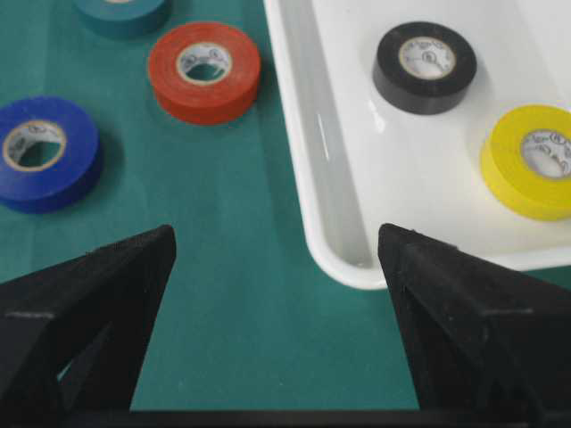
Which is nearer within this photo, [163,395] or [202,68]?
[163,395]

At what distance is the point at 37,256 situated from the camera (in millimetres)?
327

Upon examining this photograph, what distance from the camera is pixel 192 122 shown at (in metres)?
0.372

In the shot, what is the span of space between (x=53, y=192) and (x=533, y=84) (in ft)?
1.057

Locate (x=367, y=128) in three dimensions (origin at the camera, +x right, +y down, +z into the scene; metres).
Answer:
(0.056, -0.062, 0.378)

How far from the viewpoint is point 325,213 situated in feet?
1.076

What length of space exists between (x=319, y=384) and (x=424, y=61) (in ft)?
0.767

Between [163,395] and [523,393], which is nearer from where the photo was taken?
[523,393]

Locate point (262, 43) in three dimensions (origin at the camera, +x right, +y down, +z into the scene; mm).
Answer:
(-13, -127, 407)

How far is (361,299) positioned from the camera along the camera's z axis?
0.326 meters

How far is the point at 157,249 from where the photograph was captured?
14.1 cm

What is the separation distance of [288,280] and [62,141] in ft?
0.512

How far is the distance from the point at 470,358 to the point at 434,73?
1.096 feet

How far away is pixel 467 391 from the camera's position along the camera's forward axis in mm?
116

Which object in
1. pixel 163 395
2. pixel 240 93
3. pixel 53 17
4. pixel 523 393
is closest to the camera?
pixel 523 393

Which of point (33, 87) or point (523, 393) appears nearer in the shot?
point (523, 393)

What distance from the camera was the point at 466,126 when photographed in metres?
0.383

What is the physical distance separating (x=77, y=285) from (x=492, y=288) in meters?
0.074

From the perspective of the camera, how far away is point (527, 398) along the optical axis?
7.9 cm

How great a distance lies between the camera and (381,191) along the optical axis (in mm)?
358

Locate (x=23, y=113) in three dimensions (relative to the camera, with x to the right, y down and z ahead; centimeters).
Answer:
(-15.5, -6.6, 34.8)

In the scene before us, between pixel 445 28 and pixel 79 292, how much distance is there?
0.359 meters

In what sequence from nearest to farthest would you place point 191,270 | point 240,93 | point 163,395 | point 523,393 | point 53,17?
point 523,393 < point 163,395 < point 191,270 < point 240,93 < point 53,17
